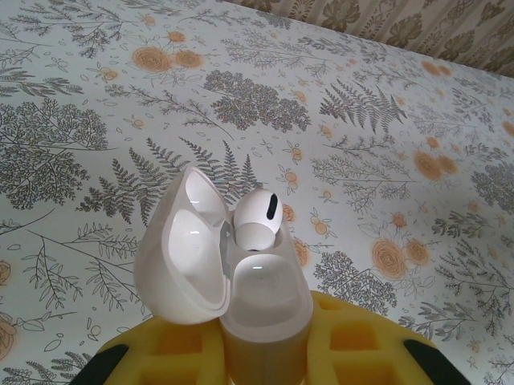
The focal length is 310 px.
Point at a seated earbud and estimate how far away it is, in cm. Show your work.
Position in the image: (258, 216)
Edge pixels: (234, 219), (281, 219)
Size in the image = 281 - 234 = 47 px
True size ≈ 1.4 cm
Distance from the camera = focal length · true size / size in the image = 310 · 1.4 / 47 = 9.2 cm
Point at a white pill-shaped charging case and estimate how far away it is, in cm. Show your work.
Position in the image: (195, 277)
Edge pixels: (147, 228), (311, 308)
Size in the image = √((311 - 147)² + (308 - 228)²) = 182 px
True size ≈ 4.0 cm
Distance from the camera = focal length · true size / size in the image = 310 · 4.0 / 182 = 6.8 cm
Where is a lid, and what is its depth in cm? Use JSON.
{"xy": [181, 270], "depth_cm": 6.1}
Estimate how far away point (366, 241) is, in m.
0.315
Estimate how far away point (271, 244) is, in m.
0.091
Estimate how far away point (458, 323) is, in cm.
30.2
